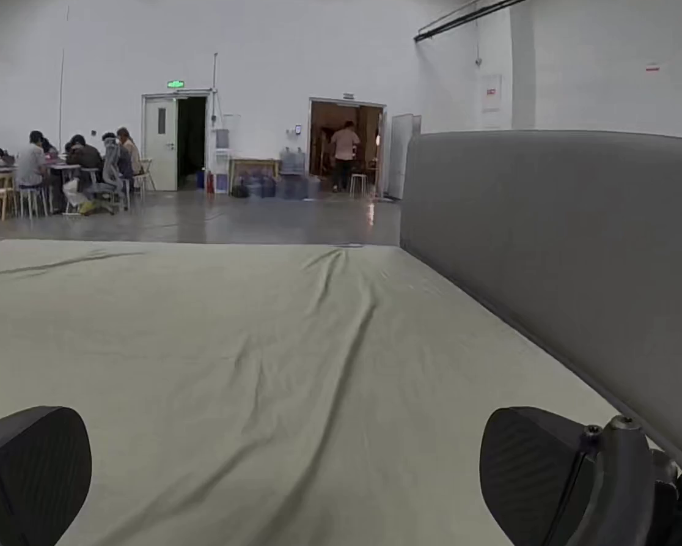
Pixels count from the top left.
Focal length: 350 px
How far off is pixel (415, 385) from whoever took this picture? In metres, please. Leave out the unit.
0.625
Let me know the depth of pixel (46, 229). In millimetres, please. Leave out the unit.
3099
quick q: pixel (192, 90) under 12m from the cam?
yes
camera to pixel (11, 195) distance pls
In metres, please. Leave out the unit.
3.402
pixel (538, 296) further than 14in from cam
yes
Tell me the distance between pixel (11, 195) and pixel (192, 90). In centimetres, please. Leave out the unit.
404.3
